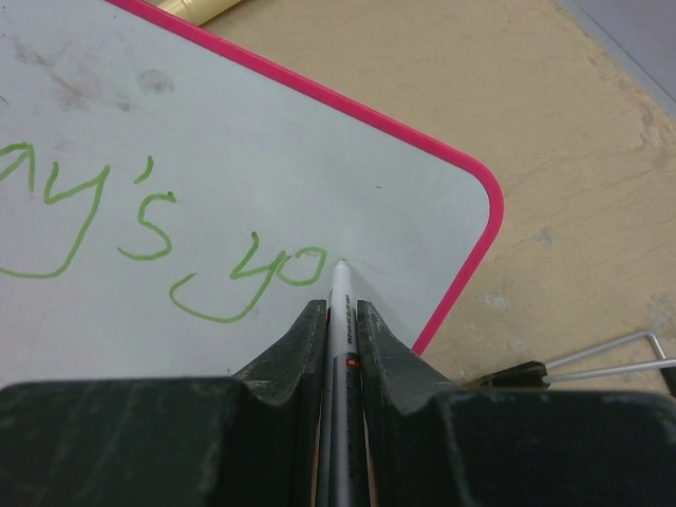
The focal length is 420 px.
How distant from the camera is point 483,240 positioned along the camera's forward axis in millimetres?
191

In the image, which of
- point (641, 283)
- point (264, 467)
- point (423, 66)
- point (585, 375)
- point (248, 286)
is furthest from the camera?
point (423, 66)

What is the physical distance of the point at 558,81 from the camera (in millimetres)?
373

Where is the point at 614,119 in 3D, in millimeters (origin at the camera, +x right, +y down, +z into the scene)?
(239, -126, 367)

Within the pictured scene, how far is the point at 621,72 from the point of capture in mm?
380

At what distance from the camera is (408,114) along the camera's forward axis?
1.171 feet

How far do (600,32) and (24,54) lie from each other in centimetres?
45.3

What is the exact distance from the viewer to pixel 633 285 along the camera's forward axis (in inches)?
13.08

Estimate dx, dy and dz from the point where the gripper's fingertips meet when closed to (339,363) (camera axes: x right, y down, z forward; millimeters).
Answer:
(0, 9, -39)

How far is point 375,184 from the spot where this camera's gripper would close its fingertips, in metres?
0.062

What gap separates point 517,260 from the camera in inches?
13.06

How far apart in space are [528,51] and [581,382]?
294mm

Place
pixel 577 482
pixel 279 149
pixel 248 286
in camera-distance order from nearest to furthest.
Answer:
pixel 577 482, pixel 279 149, pixel 248 286

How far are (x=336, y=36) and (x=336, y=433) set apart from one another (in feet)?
1.209

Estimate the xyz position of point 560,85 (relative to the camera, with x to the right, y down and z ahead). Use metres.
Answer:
(0.194, -0.159, 0.373)

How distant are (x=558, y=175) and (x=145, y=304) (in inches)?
12.97

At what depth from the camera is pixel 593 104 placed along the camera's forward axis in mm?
370

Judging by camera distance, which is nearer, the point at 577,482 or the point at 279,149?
the point at 577,482

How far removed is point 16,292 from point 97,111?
0.106 metres

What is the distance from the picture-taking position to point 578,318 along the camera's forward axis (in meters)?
0.324

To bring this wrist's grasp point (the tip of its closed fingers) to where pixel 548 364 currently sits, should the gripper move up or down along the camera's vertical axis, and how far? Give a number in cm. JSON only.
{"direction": "down", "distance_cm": 6.1}

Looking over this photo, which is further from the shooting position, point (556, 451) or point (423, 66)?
point (423, 66)

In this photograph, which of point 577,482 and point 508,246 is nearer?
point 577,482

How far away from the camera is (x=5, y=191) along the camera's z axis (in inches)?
7.49

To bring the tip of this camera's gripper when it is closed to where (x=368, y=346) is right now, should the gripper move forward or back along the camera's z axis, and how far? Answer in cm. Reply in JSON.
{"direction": "back", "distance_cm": 5.0}

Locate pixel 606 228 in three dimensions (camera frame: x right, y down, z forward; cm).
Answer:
(21.7, -2.6, 34.2)

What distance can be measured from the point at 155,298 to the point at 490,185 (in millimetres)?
169
